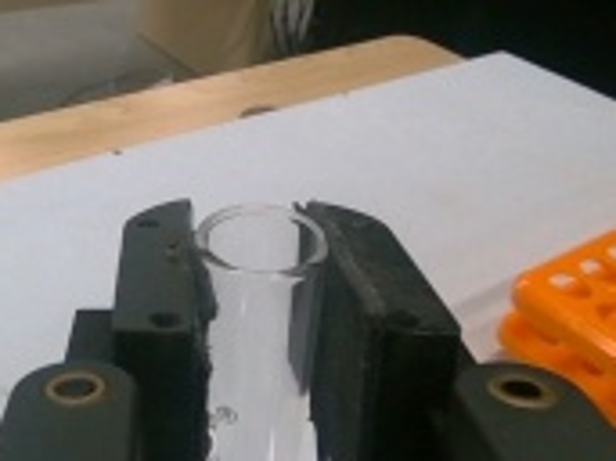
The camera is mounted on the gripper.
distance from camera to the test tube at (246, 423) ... 98 mm
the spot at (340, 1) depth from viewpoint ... 1555 mm
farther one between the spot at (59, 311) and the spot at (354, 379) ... the spot at (59, 311)
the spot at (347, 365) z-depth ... 88 mm
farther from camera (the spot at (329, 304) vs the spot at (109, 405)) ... the spot at (329, 304)
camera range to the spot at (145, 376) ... 80 mm
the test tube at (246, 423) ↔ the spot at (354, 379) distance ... 19 mm
